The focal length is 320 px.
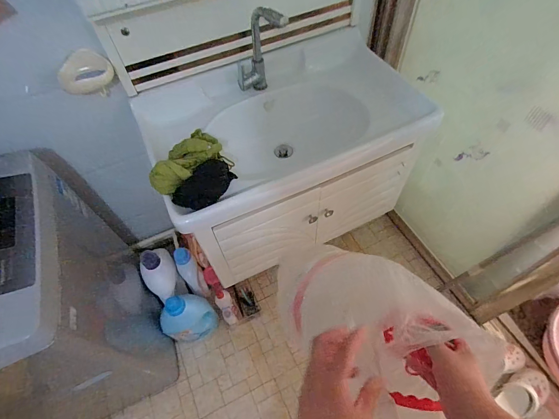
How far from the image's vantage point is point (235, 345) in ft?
4.179

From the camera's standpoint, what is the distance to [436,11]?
930 mm

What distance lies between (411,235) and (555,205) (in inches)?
25.55

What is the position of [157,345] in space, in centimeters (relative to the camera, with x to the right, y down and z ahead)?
(-47.2, 52.5, 123.1)

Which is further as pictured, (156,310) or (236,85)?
(156,310)

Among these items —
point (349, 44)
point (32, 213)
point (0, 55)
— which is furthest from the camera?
point (349, 44)

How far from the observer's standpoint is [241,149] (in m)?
1.057

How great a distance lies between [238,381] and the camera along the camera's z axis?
1219mm

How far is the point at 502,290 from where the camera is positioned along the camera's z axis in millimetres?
1120

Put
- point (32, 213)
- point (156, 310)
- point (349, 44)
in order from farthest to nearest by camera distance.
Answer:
1. point (156, 310)
2. point (349, 44)
3. point (32, 213)

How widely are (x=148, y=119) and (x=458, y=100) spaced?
3.105ft

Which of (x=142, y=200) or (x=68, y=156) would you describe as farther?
(x=142, y=200)

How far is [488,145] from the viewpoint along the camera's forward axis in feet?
3.112

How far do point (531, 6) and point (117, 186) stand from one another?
52.26 inches

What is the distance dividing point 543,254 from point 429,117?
1.714ft

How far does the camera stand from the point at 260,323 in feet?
4.301

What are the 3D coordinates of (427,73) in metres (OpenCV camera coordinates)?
(0.481, -0.442, 1.038)

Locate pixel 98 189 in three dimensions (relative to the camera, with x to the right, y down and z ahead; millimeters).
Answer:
(-654, -72, 1154)

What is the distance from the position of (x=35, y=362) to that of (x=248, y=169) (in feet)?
3.287

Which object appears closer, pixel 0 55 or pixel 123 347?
pixel 0 55

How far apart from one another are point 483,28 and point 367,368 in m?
0.914

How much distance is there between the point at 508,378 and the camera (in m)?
1.130

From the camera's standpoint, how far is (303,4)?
3.415ft
